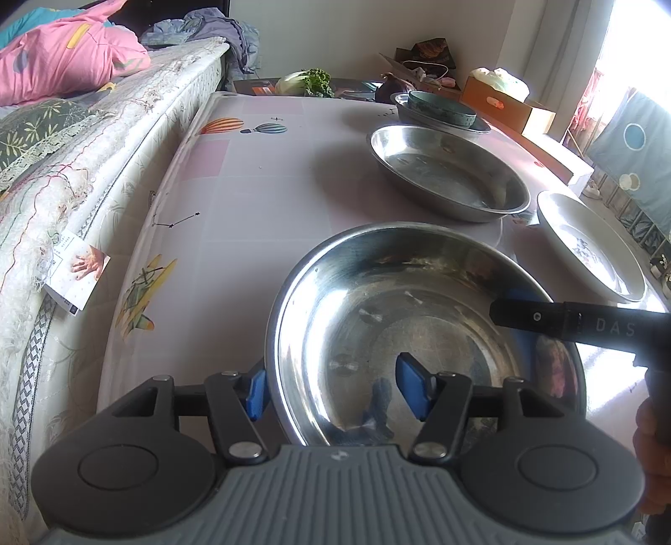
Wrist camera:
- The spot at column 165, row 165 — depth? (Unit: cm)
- Roughly 50.5 cm.
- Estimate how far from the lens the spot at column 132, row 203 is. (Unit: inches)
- I'd say 14.1 in.
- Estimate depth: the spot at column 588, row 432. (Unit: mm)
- Close to 53 mm.
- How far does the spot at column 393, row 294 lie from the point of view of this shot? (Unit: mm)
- Approximately 194 mm.
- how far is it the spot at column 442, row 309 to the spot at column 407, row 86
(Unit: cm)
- It comes to 62.4 cm.
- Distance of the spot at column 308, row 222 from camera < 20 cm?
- no
